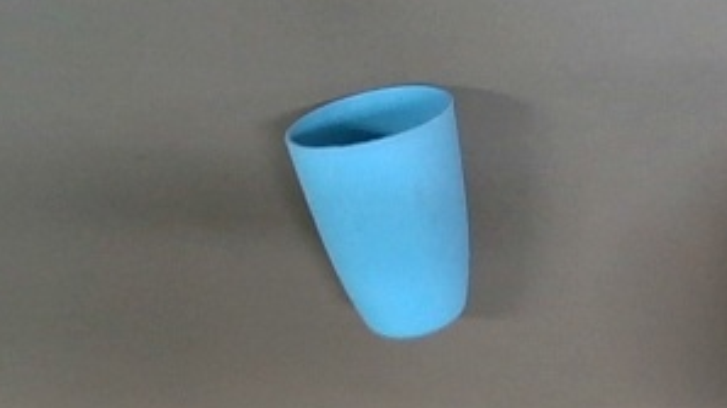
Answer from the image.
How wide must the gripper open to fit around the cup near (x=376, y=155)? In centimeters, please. 7.0 cm
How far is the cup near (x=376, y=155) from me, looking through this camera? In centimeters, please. 40.3 cm
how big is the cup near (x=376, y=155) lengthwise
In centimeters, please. 12.0 cm
